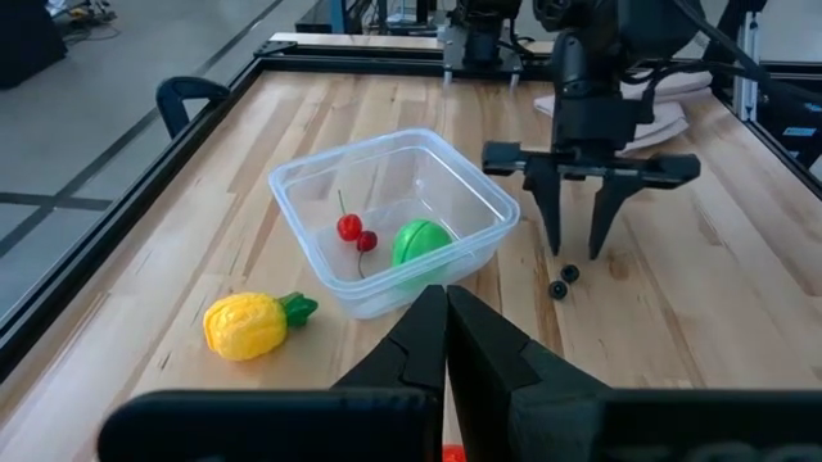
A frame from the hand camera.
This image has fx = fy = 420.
Is less or more of the yellow fruit at pixel [249, 318] found on the photo's left half than on its right half?
Answer: more
Which direction in the picture, right or left, would the tiny red cherry at pixel [349, 225] travel if it were pushed directly toward the gripper?
Answer: right
Looking from the camera, where would a wedge on the green ball stop it from drifting sideways into the yellow fruit at pixel [249, 318], left or right?
Answer: left
